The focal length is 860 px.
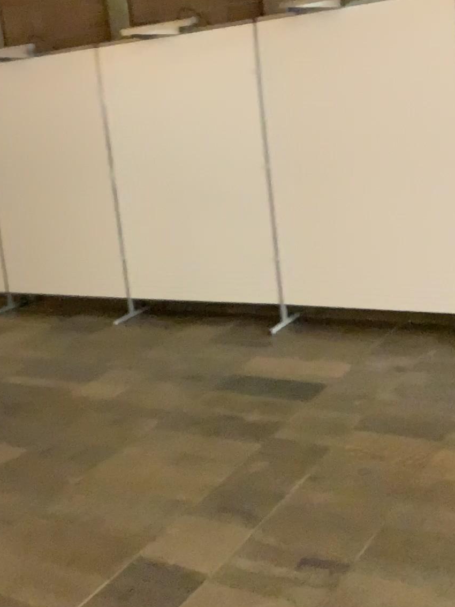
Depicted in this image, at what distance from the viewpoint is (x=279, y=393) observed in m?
4.46

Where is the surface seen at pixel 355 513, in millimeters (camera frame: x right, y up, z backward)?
(463, -757, -3239)

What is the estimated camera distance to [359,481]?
347 cm

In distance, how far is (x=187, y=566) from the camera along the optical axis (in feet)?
9.88

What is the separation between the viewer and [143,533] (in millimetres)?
3239

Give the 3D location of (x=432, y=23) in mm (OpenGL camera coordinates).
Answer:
(1122, 1528, -4632)

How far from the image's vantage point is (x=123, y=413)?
439 cm

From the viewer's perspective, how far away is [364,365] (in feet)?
15.5

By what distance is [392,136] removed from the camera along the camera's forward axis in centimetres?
490

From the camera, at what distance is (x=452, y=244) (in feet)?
16.0

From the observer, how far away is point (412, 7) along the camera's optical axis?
4.66 m
